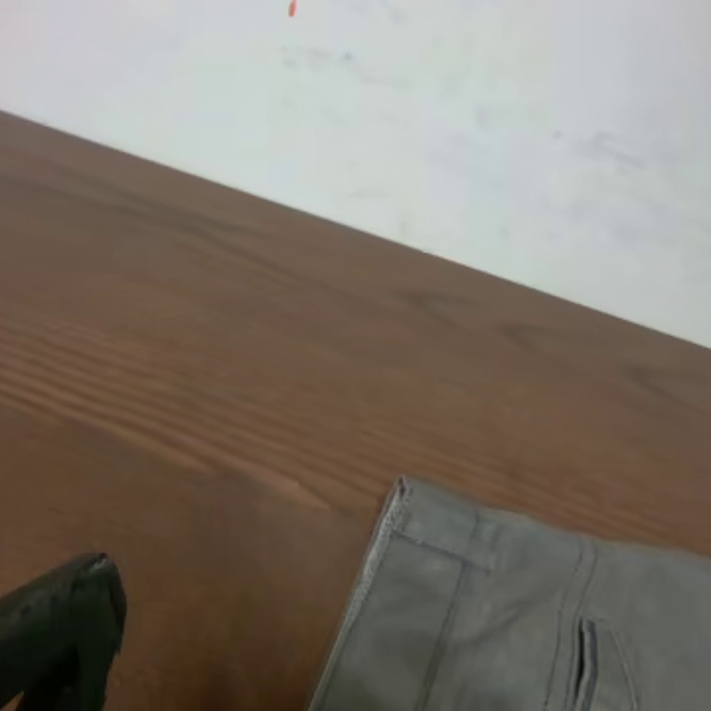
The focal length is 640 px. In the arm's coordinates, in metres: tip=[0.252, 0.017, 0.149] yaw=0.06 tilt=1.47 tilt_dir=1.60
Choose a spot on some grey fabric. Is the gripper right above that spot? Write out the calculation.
Grey fabric: at (518, 615)
Going straight down, the gripper lands: below the picture
Gap right in the picture ≈ 0.097 m
Gap up in the picture ≈ 0.125 m
Picture right, in the arm's axes = (cos(yaw), sin(yaw)) = (cos(0.06), sin(0.06)) = (0.998, 0.060)
Picture up, in the arm's axes = (-sin(yaw), cos(yaw)) = (-0.060, 0.998)
Move = gap right · picture right + gap up · picture up = 0.097 · (0.998, 0.060) + 0.125 · (-0.060, 0.998) = (0.089, 0.131) m
Target = tip + move = (0.252, 0.017) + (0.089, 0.131) = (0.341, 0.148) m
Distance to move = √(0.089² + 0.131²) = 0.158 m
Lined up (within 0.02 m)? 0.158 ≥ 0.02, so no
